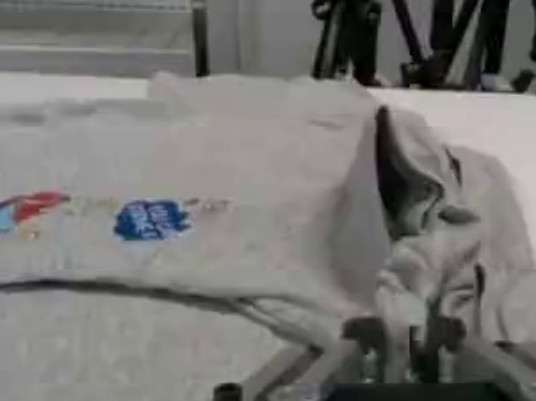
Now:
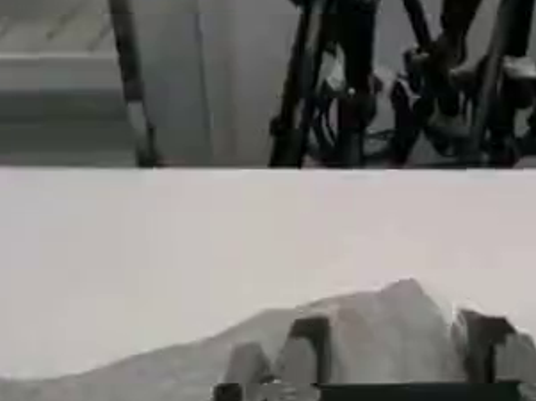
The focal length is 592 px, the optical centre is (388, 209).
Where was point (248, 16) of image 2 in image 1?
[276, 56]
